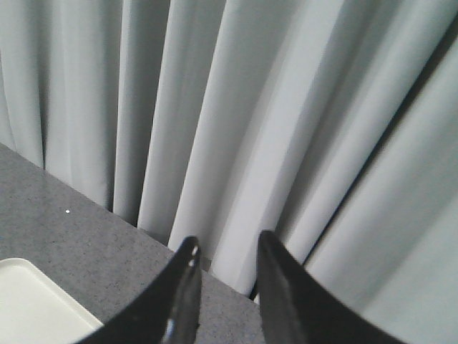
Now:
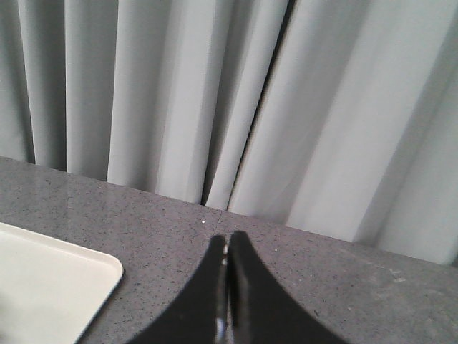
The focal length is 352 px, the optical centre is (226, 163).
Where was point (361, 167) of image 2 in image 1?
[441, 328]
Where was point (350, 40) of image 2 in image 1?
[456, 186]
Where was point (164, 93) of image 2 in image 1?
[234, 183]
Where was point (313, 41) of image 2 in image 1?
[406, 181]
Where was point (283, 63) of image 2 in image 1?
[364, 196]
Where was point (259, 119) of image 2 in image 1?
[326, 241]
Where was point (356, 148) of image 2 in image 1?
[439, 305]
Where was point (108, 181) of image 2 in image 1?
[168, 247]
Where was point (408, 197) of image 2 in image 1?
out of view
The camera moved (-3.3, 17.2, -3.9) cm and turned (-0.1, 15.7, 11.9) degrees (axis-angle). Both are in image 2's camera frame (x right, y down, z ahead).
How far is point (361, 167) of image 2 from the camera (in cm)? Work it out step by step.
Same point in image 1: (441, 328)
Lens distortion: small
Corrected for the turn = (441, 328) rotated by (0.1, -15.7, -11.9) degrees = (350, 274)
Shift in y = 274 - 167 = 107 px
Pixels from centre = 274 - 163 = 111 px
Depth = (focal length * move down - pixels from centre * move ahead) / shift = (352 * 17.2 - 111 * (-3.9)) / 107 = (6054.4 - (-432.9)) / 107 = 6487.3 / 107 = 60.6 cm
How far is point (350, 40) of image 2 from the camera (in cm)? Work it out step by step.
Same point in image 1: (456, 186)
Lens distortion: small
Corrected for the turn = (456, 186) rotated by (0.1, -15.7, -11.9) degrees = (337, 150)
Shift in y = 150 - 40 = 110 px
Pixels from centre = 150 - 163 = -13 px
Depth = (focal length * move down - pixels from centre * move ahead) / shift = (352 * 17.2 - (-13) * (-3.9)) / 110 = (6054.4 - 50.7) / 110 = 6003.7 / 110 = 54.6 cm
